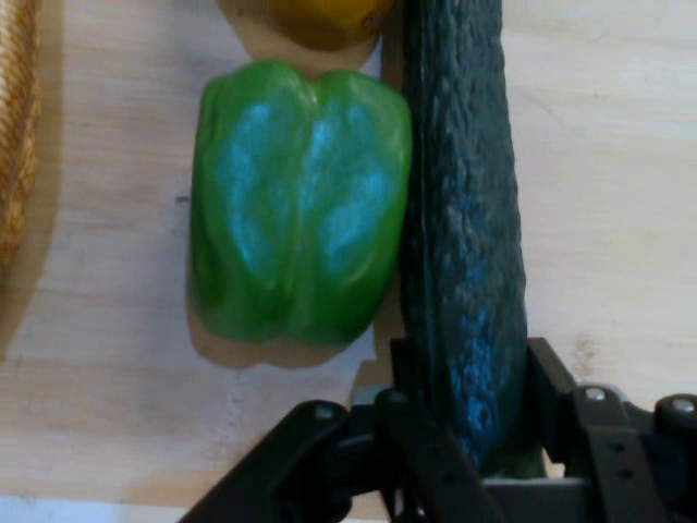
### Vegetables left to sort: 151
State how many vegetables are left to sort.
151 vegetables

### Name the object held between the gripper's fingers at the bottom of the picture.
a cucumber

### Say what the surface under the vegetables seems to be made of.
It seems to be made of light-coloured wood.

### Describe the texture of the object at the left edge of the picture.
woven, braided texture

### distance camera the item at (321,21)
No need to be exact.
I'd estimate 220 mm.

